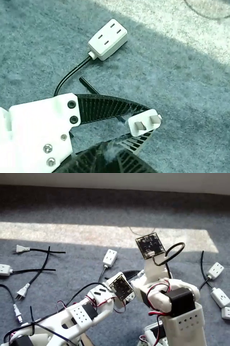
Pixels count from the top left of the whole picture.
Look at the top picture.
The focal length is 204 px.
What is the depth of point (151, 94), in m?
0.278
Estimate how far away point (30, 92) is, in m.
0.276
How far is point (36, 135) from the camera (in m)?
0.130
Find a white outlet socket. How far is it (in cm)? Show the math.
Location: (108, 39)
Edges: (90, 55), (122, 26)
Span in pixels = sqrt((122 - 90)^2 + (55 - 26)^2) = 43 px
Real span ≈ 5.7 cm
Distance from the camera = focal length * real span / span in pixels = 204 * 5.7 / 43 = 27.0 cm
